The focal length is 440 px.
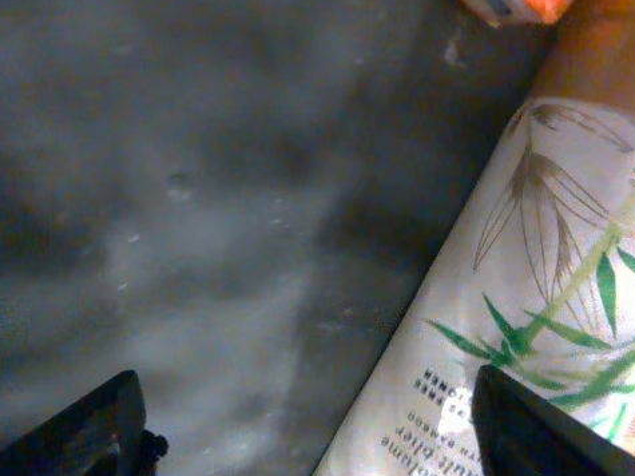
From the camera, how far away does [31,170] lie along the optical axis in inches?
3.96

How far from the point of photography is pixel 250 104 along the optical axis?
0.105 metres

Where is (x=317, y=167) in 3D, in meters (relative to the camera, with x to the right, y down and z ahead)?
(0.000, -0.018, 0.115)

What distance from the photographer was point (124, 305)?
0.118m

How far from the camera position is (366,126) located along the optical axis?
11.3 centimetres

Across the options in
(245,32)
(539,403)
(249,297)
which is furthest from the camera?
(249,297)

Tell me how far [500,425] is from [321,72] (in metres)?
0.086

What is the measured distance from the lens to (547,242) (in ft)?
0.297

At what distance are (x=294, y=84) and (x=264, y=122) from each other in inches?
0.46

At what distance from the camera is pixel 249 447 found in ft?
0.477

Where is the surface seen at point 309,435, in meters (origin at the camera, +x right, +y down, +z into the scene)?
(-0.003, 0.068, 0.148)

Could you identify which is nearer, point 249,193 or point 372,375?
point 249,193

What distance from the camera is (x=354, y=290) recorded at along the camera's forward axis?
0.131m

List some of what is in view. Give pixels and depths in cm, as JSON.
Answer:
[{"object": "bamboo-print tube", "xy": [552, 292], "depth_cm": 9.1}]

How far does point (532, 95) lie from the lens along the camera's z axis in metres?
0.103

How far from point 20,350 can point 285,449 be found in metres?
0.088

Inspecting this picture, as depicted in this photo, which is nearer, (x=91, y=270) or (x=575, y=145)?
(x=575, y=145)

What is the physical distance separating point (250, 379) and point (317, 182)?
65 millimetres
